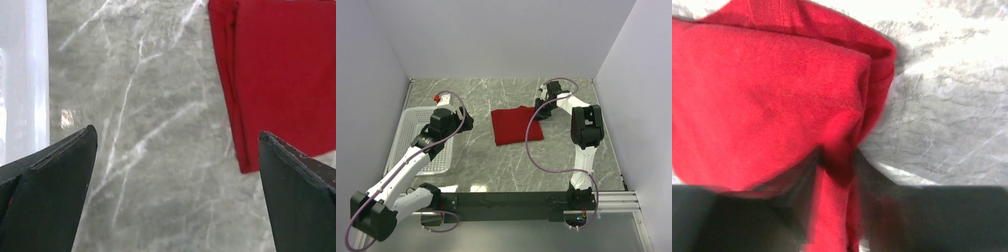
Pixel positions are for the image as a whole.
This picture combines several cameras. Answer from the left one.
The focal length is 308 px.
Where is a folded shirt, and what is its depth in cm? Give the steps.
Position in the image: (308, 90)
Edge pixels: (287, 0), (320, 155)
Size in the image = √((320 − 287)² + (155 − 0)²) = 158 px
Actual size ≈ 20.4 cm
Depth = focal length × actual size / size in the image = 308 × 20.4 / 158 = 39.8 cm
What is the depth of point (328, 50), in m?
0.414
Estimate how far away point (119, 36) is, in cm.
33.7
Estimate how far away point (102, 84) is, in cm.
32.2
